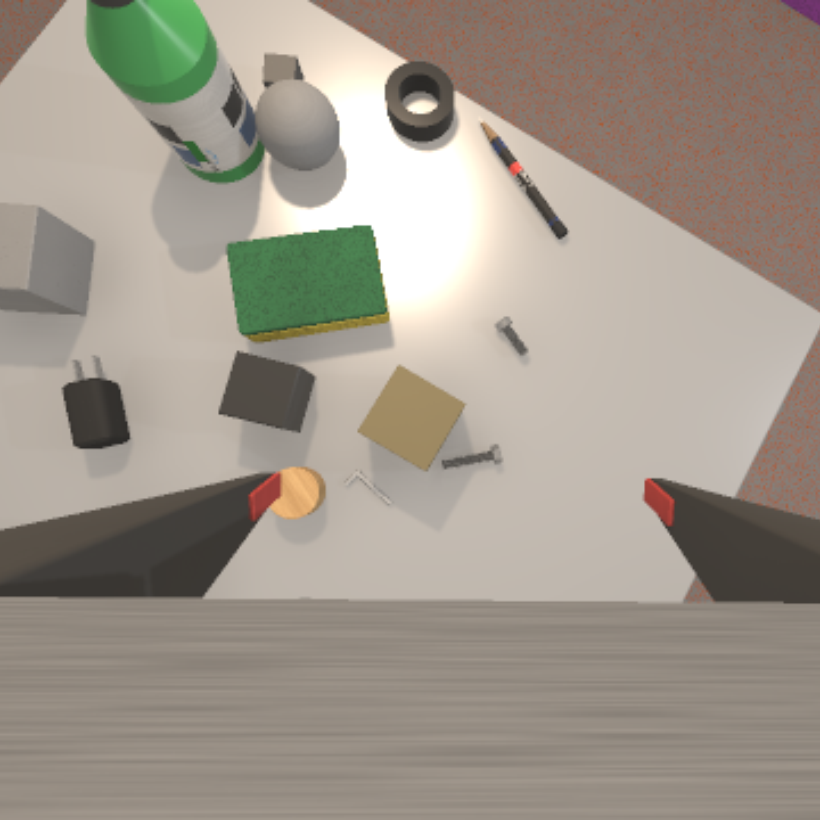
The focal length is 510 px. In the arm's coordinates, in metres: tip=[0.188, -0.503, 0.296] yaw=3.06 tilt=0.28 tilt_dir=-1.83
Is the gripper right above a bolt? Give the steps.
Bolt: pixel (474, 458)
Going straight down, the gripper lands at: (449, 470)
Gap right in the picture ≈ 0.018 m
Gap up in the picture ≈ 0.009 m
Picture right, in the arm's axes = (cos(yaw), sin(yaw)) = (cos(3.06), sin(3.06)) = (-0.997, 0.082)
Picture up, in the arm's axes = (-sin(yaw), cos(yaw)) = (-0.082, -0.997)
Move = gap right * picture right + gap up * picture up = 0.018 * (-0.997, 0.082) + 0.009 * (-0.082, -0.997) = (-0.019, -0.007) m
Goal = tip + move = (0.188, -0.503) + (-0.019, -0.007) = (0.169, -0.510) m
Distance to move = sqrt((-0.019)^2 + (-0.007)^2) = 0.02025 m
Lined up (within 0.02 m)? 0.02025 >= 0.02, so no
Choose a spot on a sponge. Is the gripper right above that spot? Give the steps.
Sponge: pixel (308, 283)
Going straight down, the gripper lands at: (449, 470)
Gap right in the picture ≈ -0.100 m
Gap up in the picture ≈ 0.127 m
Picture right, in the arm's axes = (cos(yaw), sin(yaw)) = (cos(3.06), sin(3.06)) = (-0.997, 0.082)
Picture up, in the arm's axes = (-sin(yaw), cos(yaw)) = (-0.082, -0.997)
Move = gap right * picture right + gap up * picture up = -0.100 * (-0.997, 0.082) + 0.127 * (-0.082, -0.997) = (0.089, -0.135) m
Goal = tip + move = (0.188, -0.503) + (0.089, -0.135) = (0.277, -0.638) m
Distance to move = sqrt(0.089^2 + (-0.135)^2) = 0.162 m
Lined up (within 0.02 m)? 0.162 >= 0.02, so no
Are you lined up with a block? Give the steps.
Block: pixel (411, 417)
Going straight down, the gripper lands at: (449, 470)
Gap right in the picture ≈ -0.026 m
Gap up in the picture ≈ 0.034 m
Picture right, in the arm's axes = (cos(yaw), sin(yaw)) = (cos(3.06), sin(3.06)) = (-0.997, 0.082)
Picture up, in the arm's axes = (-sin(yaw), cos(yaw)) = (-0.082, -0.997)
Move = gap right * picture right + gap up * picture up = -0.026 * (-0.997, 0.082) + 0.034 * (-0.082, -0.997) = (0.023, -0.036) m
Goal = tip + move = (0.188, -0.503) + (0.023, -0.036) = (0.211, -0.539) m
Distance to move = sqrt(0.023^2 + (-0.036)^2) = 0.043 m
Lined up (within 0.02 m)? 0.043 >= 0.02, so no
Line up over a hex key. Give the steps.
Hex key: pixel (367, 484)
Going straight down, the gripper lands at: (449, 470)
Gap right in the picture ≈ -0.058 m
Gap up in the picture ≈ -0.011 m
Picture right, in the arm's axes = (cos(yaw), sin(yaw)) = (cos(3.06), sin(3.06)) = (-0.997, 0.082)
Picture up, in the arm's axes = (-sin(yaw), cos(yaw)) = (-0.082, -0.997)
Move = gap right * picture right + gap up * picture up = -0.058 * (-0.997, 0.082) + (-0.011) * (-0.082, -0.997) = (0.059, 0.006) m
Goal = tip + move = (0.188, -0.503) + (0.059, 0.006) = (0.247, -0.497) m
Distance to move = sqrt(0.059^2 + 0.006^2) = 0.059 m
Lined up before the move (within 0.02 m)? 0.059 >= 0.02, so no
